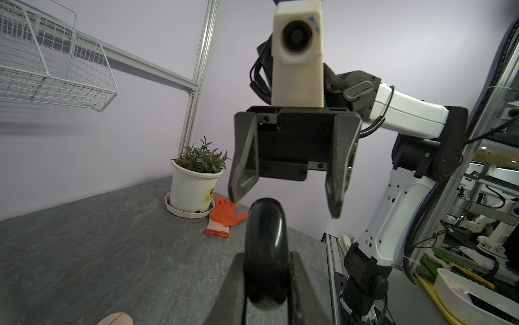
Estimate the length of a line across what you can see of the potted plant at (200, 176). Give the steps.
True size ≈ 14.1 cm
Edge pixels: (172, 165), (216, 183)
Size in the image = √((216 - 172)² + (183 - 165)²) = 48 px
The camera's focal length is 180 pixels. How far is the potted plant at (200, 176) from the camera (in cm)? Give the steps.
Depth = focal length × true size / size in the image = 180 × 14.1 / 48 = 52.9 cm
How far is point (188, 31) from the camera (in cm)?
70.9
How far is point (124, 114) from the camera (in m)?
0.58
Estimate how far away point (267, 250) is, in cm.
7.5
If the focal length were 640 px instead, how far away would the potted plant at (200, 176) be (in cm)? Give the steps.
Depth = focal length × true size / size in the image = 640 × 14.1 / 48 = 188.0 cm
